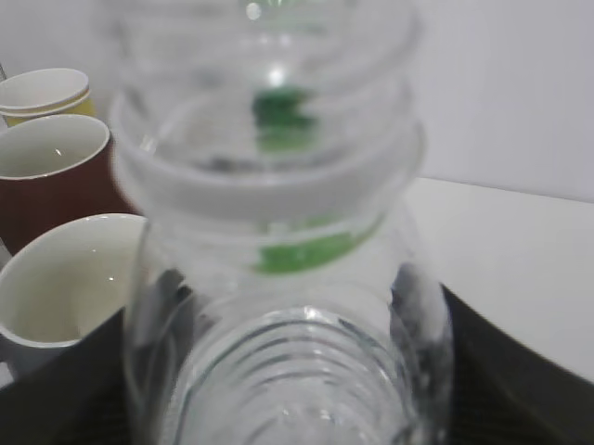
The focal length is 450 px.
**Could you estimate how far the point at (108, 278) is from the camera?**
237 mm

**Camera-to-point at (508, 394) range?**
66 mm

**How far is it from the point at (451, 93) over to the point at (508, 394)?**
303 mm

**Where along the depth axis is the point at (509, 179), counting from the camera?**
353 mm

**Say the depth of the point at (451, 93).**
336 mm

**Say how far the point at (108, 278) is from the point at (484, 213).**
248 mm

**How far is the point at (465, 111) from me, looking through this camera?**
341 mm

